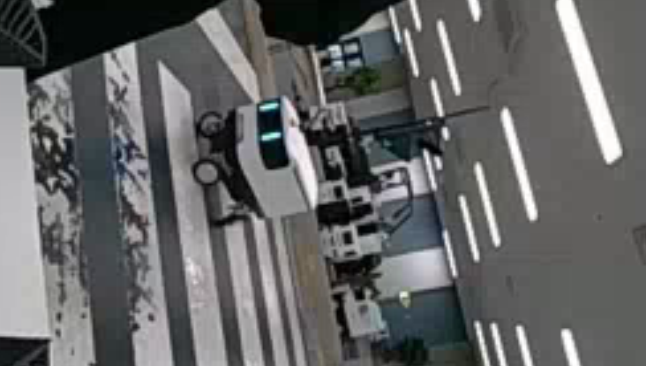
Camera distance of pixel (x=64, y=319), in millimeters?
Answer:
1887 millimeters
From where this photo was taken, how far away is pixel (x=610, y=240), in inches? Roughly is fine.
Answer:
176 inches
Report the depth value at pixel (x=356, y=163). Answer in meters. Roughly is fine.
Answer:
10.24 meters
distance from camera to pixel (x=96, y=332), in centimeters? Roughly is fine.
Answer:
207 centimeters
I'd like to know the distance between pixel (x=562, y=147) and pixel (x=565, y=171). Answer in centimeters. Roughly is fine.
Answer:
22 centimeters
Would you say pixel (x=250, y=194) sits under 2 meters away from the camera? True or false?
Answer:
false
